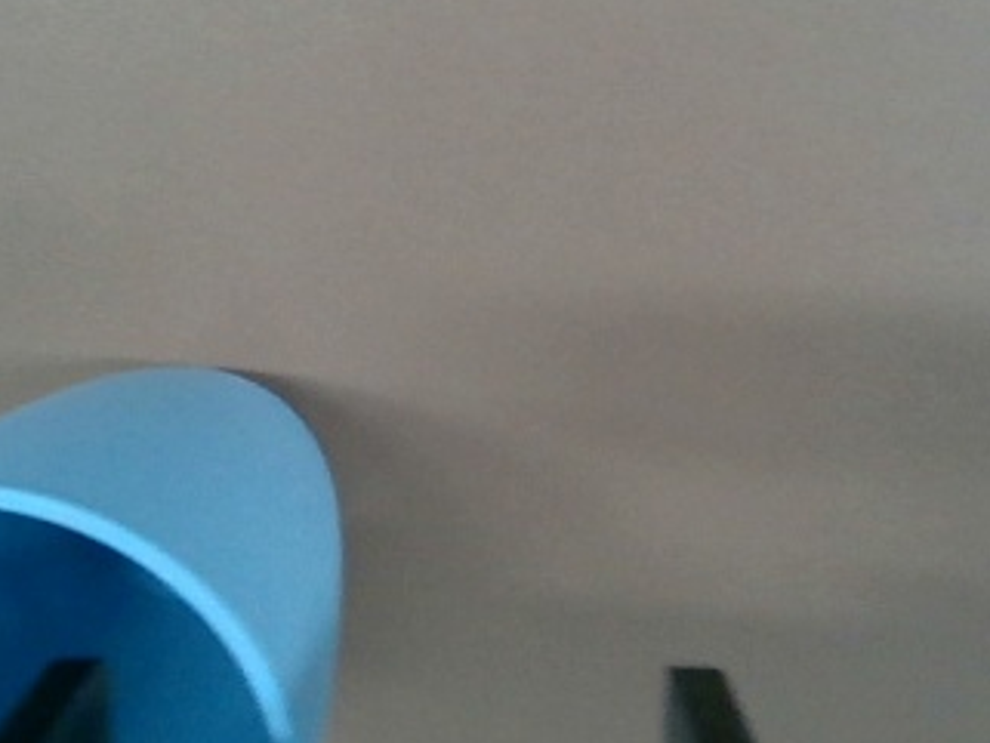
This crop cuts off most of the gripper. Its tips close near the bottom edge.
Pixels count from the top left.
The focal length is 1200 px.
Prompt: In which direction and by how much should the end effector translate sideways to align with the light blue cup, in m?
Response: left by 0.031

Prompt: Using the camera on my hand, how far up or down is the light blue cup from where I point, in m?
Response: up by 0.031

